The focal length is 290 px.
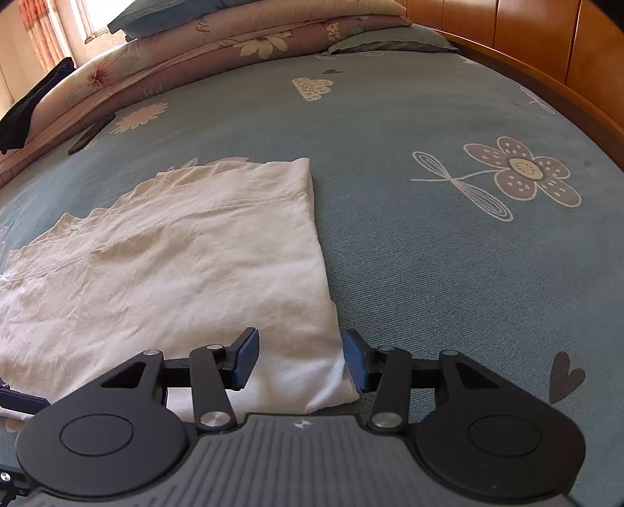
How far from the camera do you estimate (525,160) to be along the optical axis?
273 millimetres

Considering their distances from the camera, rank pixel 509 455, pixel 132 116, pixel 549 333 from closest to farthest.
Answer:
1. pixel 509 455
2. pixel 549 333
3. pixel 132 116

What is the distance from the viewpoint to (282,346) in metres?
0.17

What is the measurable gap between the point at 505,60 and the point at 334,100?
529 mm

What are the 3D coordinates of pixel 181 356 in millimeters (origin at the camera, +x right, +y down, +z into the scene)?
(-78, 56, 171)

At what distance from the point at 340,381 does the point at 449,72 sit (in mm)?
671

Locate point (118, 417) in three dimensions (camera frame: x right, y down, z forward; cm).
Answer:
(-4.2, 3.4, 5.0)

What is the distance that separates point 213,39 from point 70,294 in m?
0.73

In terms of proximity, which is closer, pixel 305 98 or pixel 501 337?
pixel 501 337

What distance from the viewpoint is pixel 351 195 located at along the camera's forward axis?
257 millimetres

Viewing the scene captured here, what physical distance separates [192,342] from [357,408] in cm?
10.9

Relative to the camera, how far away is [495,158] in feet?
0.91

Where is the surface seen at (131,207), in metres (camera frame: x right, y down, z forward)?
(-0.198, -0.071, 0.292)

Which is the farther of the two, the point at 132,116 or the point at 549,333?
the point at 132,116

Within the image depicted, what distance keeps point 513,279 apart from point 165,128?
544 millimetres

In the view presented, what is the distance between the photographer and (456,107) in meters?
0.36

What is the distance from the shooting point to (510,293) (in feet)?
0.58

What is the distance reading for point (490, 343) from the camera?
16.0 cm

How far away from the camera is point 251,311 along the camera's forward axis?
18.0 cm

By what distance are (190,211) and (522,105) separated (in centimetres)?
60.2

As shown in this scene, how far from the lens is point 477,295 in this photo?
0.596 ft

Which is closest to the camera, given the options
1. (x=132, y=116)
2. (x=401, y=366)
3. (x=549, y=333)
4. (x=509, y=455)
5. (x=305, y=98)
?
(x=509, y=455)

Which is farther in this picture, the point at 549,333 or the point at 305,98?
the point at 305,98
